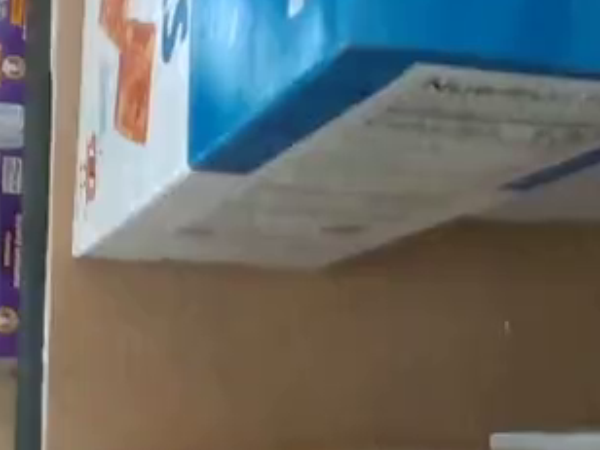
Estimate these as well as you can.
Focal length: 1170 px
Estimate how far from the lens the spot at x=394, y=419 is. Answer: 36.4 centimetres.
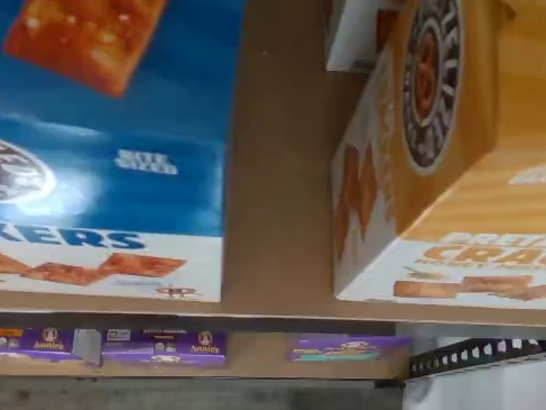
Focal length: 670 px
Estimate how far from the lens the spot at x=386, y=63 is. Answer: 23.2 centimetres.
